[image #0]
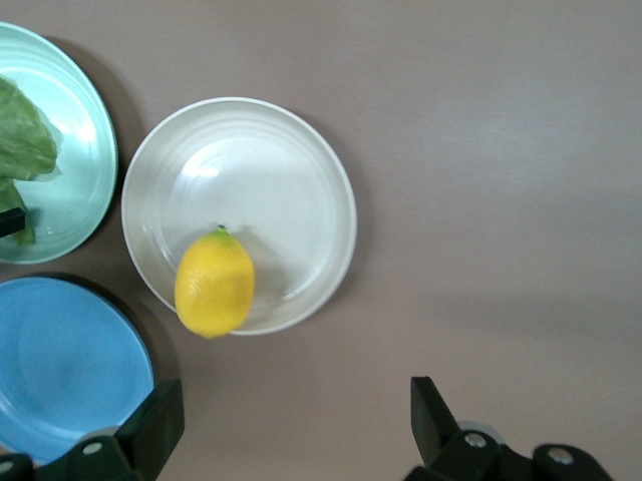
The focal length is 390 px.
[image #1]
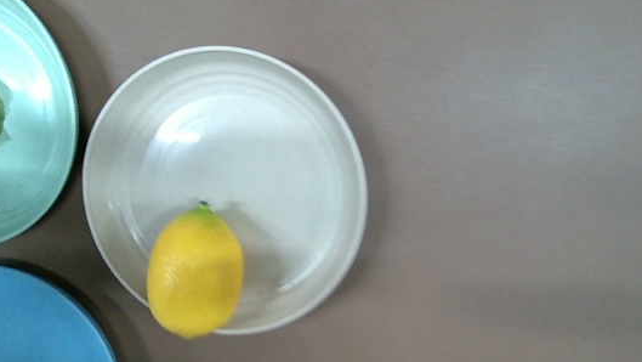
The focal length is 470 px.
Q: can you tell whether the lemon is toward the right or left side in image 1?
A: left
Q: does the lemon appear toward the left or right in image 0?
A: left
